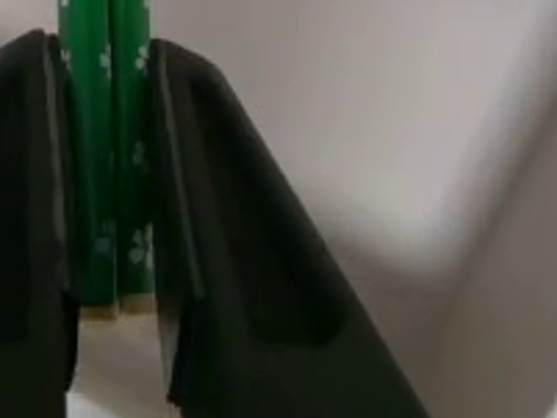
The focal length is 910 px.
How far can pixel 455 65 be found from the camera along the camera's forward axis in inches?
18.41

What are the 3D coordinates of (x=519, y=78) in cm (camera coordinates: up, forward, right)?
(6.3, 46.8, 11.0)

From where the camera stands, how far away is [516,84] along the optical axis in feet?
1.538

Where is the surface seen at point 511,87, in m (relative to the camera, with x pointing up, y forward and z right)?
(0.059, 0.469, 0.107)

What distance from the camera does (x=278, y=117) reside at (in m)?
0.466

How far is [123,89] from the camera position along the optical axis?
13.1cm

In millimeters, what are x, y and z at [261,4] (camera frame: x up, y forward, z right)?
(102, 457, -8)

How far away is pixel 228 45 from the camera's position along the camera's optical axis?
45.7cm

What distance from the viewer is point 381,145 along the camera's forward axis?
473 millimetres

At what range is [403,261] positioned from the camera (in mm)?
478

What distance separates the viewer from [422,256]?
1.564ft

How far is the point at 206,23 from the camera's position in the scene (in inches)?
17.89
